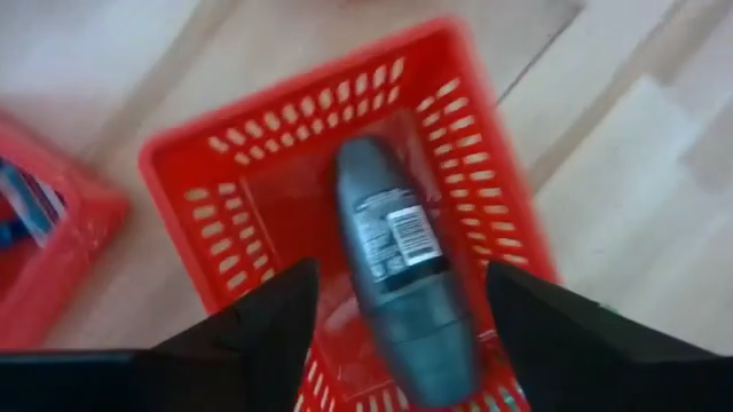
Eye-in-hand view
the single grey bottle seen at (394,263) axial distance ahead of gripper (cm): 4.4
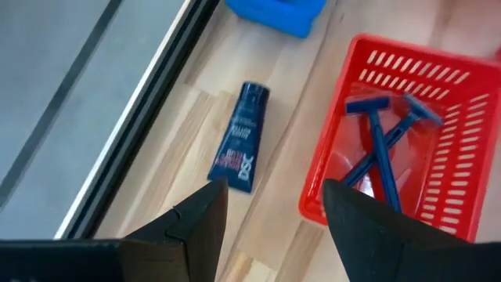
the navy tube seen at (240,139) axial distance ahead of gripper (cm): 13.2
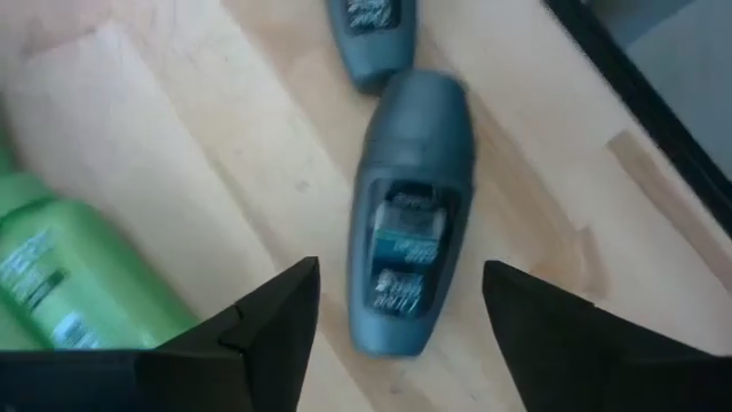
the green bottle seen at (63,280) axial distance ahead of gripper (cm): 1.8
